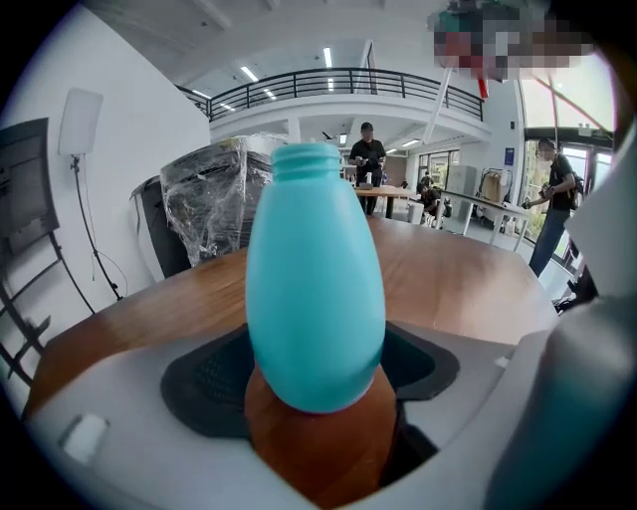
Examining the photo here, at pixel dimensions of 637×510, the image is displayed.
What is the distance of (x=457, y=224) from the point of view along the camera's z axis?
231.8cm

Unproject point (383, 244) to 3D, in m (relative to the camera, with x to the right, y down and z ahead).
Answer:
(0.137, -0.011, 0.300)

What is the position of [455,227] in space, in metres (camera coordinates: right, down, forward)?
(2.681, -0.437, 2.330)

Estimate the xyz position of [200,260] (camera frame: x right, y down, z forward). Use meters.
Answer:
(-0.413, 0.037, 0.450)

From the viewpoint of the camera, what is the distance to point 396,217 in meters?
3.245

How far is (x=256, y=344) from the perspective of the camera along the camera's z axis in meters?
0.061

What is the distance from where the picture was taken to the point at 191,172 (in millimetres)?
346

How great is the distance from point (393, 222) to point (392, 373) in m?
0.453

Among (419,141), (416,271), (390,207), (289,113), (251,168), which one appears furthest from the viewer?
(419,141)

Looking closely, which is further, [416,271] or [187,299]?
[416,271]

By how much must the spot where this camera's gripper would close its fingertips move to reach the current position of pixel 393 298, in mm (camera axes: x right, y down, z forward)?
(82, 5, 55)

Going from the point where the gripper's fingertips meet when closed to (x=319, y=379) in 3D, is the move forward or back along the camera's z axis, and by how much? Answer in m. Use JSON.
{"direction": "back", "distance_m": 0.058}

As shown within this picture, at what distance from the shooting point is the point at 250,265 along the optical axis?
6.2cm

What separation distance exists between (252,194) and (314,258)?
1.573 feet

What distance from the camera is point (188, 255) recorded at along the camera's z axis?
1.518ft

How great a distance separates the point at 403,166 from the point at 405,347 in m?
5.678

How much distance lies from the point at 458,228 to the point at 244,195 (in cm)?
354.6

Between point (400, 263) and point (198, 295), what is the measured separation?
1.024 ft

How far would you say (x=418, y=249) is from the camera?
27.5 centimetres

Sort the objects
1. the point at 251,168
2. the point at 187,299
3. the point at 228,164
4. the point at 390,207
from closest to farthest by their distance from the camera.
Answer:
the point at 187,299, the point at 228,164, the point at 251,168, the point at 390,207

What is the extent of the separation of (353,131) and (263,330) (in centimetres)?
475.4

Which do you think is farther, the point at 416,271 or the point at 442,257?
the point at 442,257

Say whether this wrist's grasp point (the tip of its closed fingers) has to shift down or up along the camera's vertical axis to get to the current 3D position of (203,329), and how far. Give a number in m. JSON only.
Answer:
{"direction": "down", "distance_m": 0.034}

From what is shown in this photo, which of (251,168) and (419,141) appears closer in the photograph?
(251,168)

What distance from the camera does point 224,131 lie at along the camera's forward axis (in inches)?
115.05

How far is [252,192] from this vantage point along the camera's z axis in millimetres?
441

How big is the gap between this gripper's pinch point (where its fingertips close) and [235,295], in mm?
133
